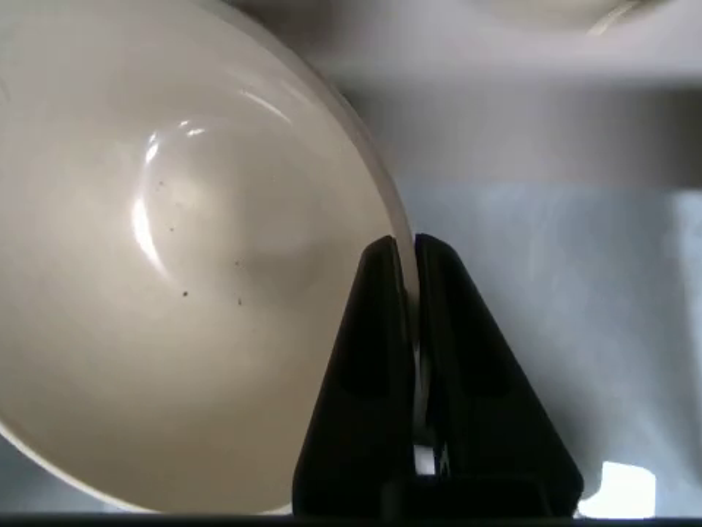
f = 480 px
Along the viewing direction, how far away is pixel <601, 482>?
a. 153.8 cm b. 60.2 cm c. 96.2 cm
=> b
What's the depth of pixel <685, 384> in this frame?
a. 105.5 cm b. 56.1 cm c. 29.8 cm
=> b
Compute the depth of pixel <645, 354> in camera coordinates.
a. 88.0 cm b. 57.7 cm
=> b
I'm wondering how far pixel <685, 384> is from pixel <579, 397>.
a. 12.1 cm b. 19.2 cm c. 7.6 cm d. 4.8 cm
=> a
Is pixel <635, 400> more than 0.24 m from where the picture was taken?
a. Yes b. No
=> a
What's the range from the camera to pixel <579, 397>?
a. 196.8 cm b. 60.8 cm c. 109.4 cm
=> b
